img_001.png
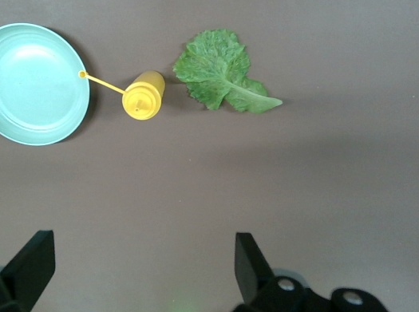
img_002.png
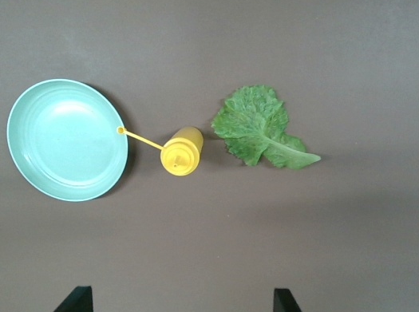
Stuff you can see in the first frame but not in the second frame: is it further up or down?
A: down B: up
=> A
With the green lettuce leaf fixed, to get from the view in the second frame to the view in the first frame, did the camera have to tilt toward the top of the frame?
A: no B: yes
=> A
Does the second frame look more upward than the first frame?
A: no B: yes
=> B
